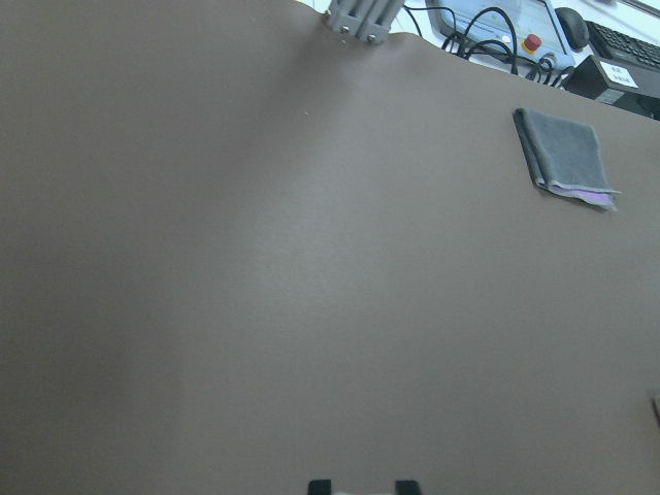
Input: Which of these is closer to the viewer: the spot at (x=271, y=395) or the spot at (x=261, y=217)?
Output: The spot at (x=271, y=395).
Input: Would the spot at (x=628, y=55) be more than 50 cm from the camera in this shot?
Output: Yes.
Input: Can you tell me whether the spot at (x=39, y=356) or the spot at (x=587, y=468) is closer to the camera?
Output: The spot at (x=39, y=356).
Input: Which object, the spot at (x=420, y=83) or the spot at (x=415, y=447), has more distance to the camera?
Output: The spot at (x=420, y=83).
